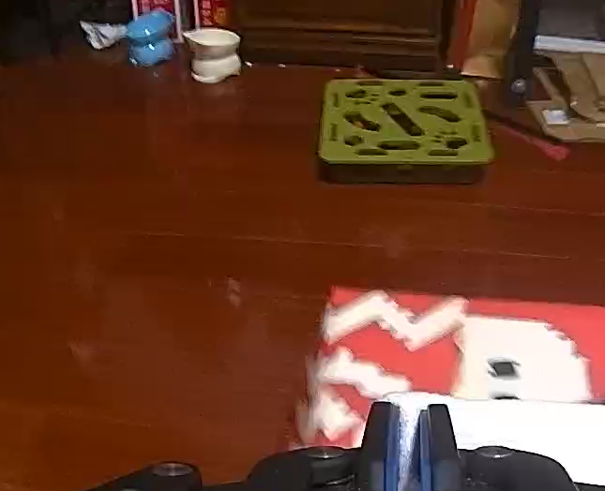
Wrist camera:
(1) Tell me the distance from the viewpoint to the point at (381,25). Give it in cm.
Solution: 146 centimeters
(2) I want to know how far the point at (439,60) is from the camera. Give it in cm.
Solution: 145 centimeters
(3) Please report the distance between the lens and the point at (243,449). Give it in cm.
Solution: 80 centimeters
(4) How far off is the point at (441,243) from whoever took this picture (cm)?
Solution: 106 centimeters
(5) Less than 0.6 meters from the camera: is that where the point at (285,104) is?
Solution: no
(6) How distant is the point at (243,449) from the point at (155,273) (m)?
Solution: 0.34 meters
